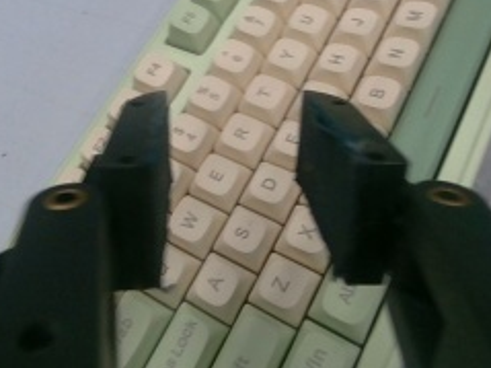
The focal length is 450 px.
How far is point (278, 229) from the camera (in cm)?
14.9
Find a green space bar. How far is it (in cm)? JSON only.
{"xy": [424, 128], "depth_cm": 14.9}
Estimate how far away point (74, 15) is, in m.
0.27
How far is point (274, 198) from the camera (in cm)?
15.1
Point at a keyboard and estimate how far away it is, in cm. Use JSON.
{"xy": [372, 9], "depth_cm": 17.8}
